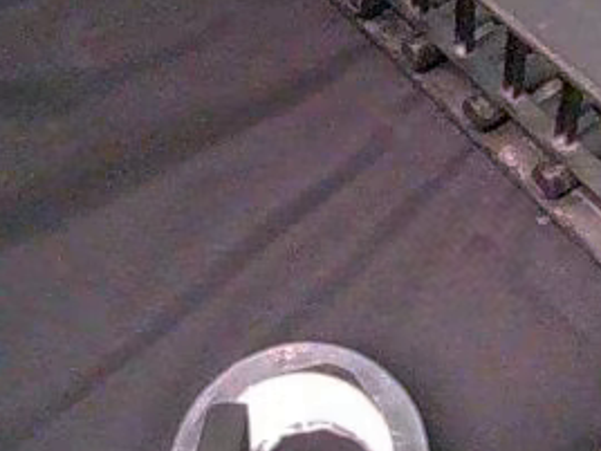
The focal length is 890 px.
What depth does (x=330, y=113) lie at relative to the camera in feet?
0.952

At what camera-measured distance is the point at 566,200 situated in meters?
0.253

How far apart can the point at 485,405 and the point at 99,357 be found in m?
0.107

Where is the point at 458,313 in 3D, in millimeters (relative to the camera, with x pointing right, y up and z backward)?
(44, -24, -245)

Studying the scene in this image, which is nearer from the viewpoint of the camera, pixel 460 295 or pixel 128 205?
pixel 460 295

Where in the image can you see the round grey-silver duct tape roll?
[317, 366]

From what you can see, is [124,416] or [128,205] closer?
[124,416]

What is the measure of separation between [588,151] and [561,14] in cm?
6.8

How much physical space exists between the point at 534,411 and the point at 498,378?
1.3cm

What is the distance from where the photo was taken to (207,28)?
31.9 cm

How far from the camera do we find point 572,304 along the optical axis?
242 millimetres

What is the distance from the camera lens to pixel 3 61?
32.4cm

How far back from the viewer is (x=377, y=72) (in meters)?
0.297

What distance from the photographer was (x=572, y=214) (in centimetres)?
25.1

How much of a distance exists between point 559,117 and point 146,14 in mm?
162

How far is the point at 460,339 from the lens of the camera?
0.241m

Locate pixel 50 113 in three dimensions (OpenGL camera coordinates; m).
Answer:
(-0.084, 0.038, -0.307)

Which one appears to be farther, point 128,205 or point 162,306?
point 128,205
